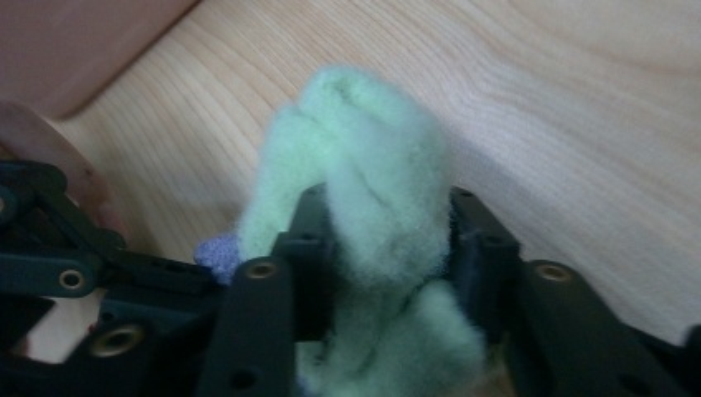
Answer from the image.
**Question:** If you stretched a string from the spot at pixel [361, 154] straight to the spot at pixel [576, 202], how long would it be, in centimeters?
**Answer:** 7.2 cm.

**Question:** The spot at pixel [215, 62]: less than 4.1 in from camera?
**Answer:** No.

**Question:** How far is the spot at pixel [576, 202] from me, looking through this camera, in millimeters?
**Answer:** 108 mm.

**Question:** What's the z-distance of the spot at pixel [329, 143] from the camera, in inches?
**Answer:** 3.4 in.

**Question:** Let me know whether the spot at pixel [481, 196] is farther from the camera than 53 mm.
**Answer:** Yes.

